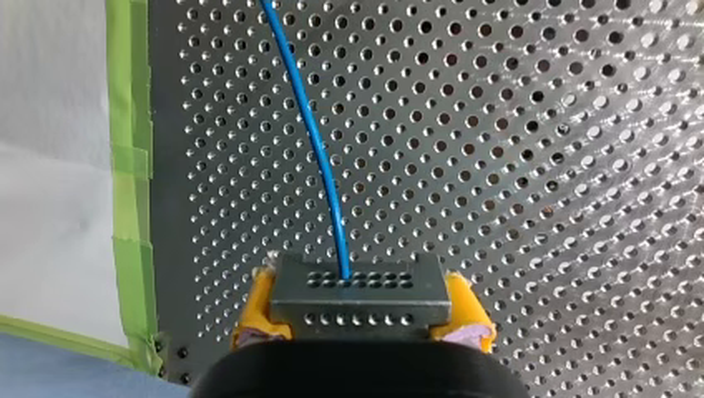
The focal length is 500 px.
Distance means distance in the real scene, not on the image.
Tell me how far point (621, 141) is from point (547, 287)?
0.12m

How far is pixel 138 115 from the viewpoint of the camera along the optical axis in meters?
0.43

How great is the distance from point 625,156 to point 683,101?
46 millimetres

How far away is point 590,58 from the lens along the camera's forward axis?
0.32 m

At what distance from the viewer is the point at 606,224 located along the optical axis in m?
0.35

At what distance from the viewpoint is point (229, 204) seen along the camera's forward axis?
17.06 inches

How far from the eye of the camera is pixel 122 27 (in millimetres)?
407

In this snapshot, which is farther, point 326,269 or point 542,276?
point 542,276

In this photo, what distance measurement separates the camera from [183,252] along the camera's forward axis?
1.524 feet

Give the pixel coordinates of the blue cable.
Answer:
[321,156]

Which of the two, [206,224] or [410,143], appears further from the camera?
[206,224]

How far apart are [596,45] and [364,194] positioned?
189 millimetres

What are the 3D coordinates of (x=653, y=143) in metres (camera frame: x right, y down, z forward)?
(0.196, -0.046, 0.328)

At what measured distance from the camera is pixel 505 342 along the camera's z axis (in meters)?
0.40

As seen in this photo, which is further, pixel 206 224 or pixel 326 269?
pixel 206 224

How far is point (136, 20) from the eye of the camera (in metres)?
0.40

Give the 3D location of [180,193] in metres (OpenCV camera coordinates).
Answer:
(-0.154, -0.018, 0.444)

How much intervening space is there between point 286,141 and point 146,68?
0.13 meters

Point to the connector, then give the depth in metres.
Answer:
[361, 300], 0.109 metres
